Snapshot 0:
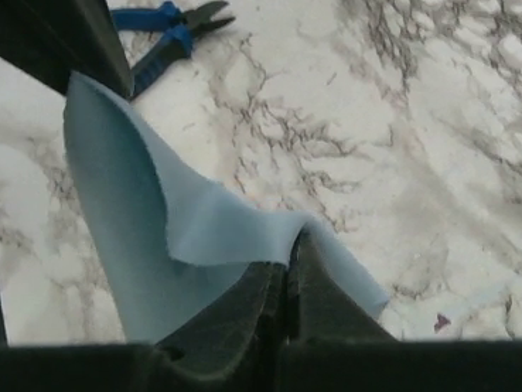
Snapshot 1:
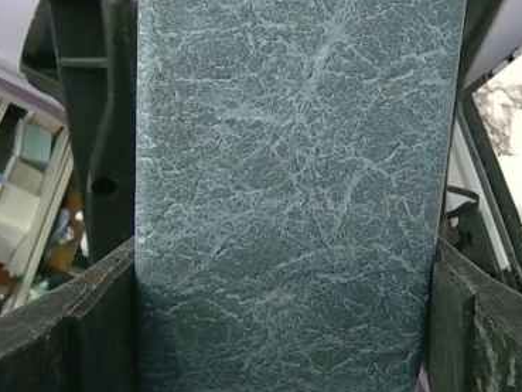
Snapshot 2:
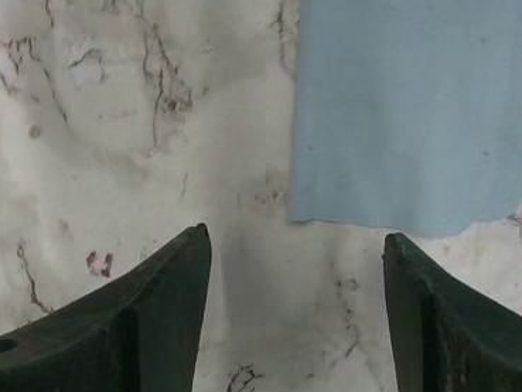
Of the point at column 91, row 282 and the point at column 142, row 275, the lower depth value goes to the point at column 142, row 275.
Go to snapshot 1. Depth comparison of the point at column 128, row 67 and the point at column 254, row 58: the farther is the point at column 128, row 67.
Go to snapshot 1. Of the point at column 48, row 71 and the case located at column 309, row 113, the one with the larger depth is the point at column 48, row 71.
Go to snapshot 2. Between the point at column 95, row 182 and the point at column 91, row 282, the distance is 3.1 centimetres.
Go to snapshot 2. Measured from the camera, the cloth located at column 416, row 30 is 15.9 centimetres away.
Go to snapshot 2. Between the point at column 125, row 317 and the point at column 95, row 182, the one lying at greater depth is the point at column 95, row 182.
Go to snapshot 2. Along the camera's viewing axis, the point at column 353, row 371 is 17.4 centimetres out.
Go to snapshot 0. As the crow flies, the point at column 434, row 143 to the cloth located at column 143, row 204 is 24.9 centimetres.
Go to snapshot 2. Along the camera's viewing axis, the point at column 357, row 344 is 17.3 centimetres out.
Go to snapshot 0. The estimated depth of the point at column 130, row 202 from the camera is 12.9 centimetres.
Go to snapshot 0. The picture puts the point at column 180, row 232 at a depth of 13.0 centimetres.
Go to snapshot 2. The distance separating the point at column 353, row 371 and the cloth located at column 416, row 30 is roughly 10.6 centimetres.
